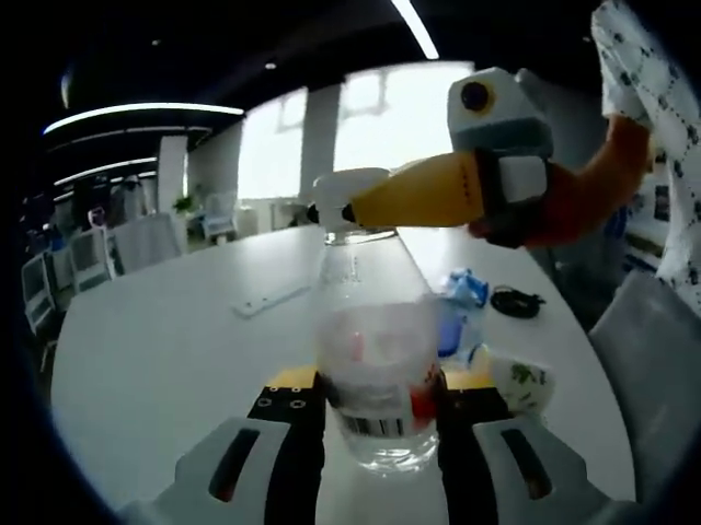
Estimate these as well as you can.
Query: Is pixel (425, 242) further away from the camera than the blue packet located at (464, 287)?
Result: Yes.
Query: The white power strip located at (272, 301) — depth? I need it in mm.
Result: Approx. 401mm.
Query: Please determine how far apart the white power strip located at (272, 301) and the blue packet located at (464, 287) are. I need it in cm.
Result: Approx. 36.4cm.
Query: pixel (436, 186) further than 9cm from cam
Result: No.
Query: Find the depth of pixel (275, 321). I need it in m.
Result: Approx. 0.340m.
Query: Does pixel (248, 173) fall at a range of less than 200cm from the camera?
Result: No.
